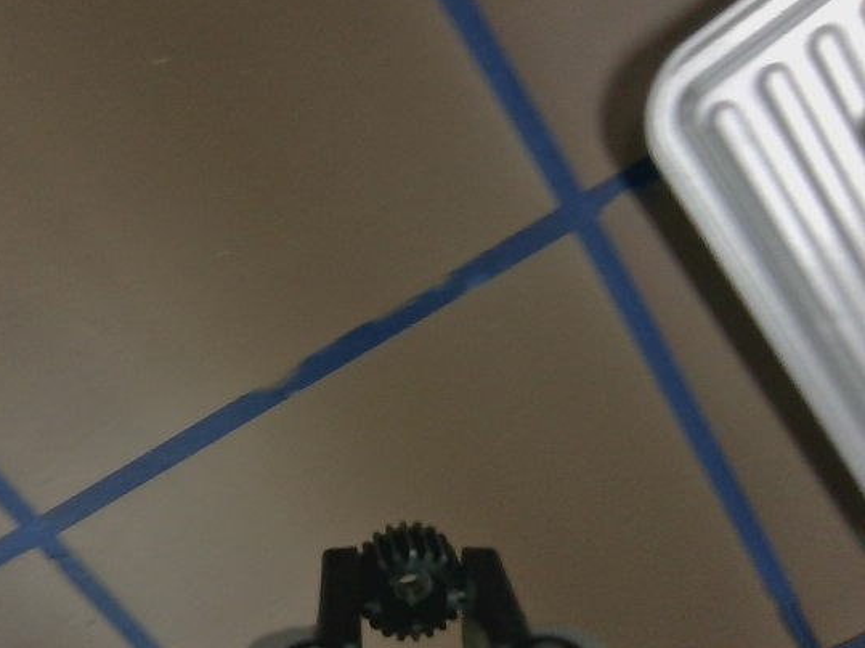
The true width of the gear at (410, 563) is 1.9 cm.
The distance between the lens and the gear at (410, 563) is 14.2 cm.
